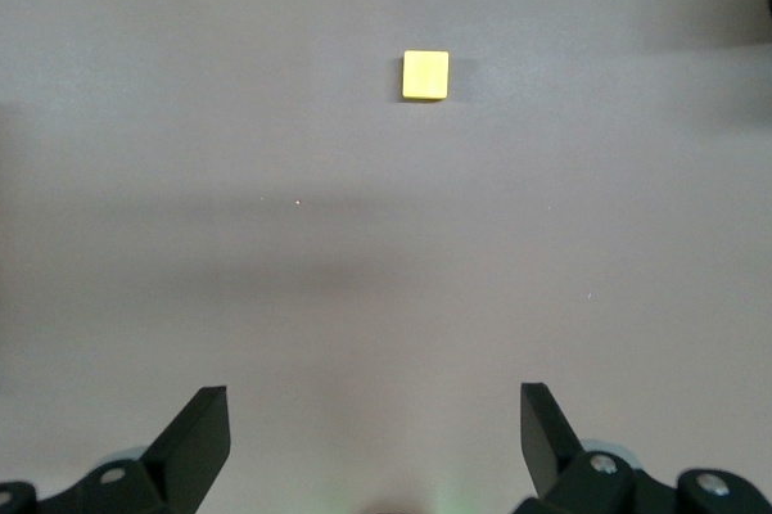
how far left or right do the fingers have to go to be in line with the small bright yellow block located at (425,66) Answer: right by 0.034 m
How far does the hand have to reach forward to get level with the small bright yellow block located at (425,66)? Answer: 0.405 m
I'm the arm. In my wrist camera, how far is the small bright yellow block located at (425,66) above or below where I'm pointing? Answer: up by 0.175 m
